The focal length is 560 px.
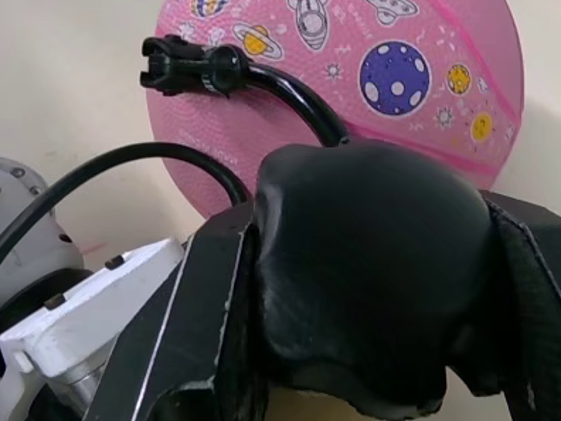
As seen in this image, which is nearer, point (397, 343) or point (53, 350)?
point (397, 343)

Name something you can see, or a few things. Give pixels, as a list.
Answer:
- needle (177, 65)

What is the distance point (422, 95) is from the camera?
19.8 cm

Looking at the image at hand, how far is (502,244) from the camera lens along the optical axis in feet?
0.249

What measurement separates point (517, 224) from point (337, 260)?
0.025 meters

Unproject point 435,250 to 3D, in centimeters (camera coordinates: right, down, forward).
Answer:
(2.0, 0.5, 7.2)

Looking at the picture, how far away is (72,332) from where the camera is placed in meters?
0.151

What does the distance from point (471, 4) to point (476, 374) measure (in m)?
0.178

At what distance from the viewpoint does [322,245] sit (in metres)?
0.070

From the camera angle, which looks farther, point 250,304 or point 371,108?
point 371,108

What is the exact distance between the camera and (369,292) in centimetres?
6.8

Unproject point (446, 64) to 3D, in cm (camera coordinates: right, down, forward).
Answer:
(6.3, -5.5, 20.0)

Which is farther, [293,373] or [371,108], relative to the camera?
[371,108]

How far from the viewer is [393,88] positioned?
0.640 feet

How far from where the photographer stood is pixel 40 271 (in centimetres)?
21.2

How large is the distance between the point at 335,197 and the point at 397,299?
1.6 centimetres

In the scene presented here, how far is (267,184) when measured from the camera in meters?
0.078

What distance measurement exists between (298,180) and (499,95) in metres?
0.174
